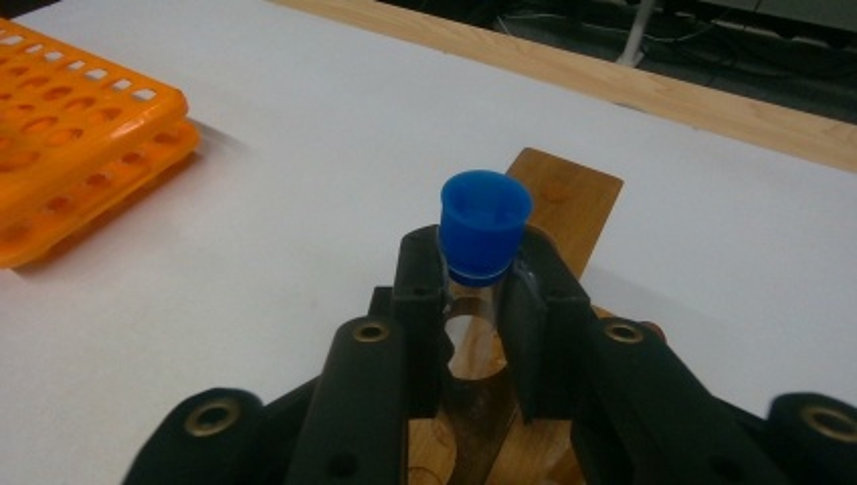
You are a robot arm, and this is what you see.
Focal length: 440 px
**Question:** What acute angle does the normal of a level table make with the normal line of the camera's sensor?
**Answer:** 40°.

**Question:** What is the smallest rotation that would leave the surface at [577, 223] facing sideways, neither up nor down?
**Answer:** 87°.

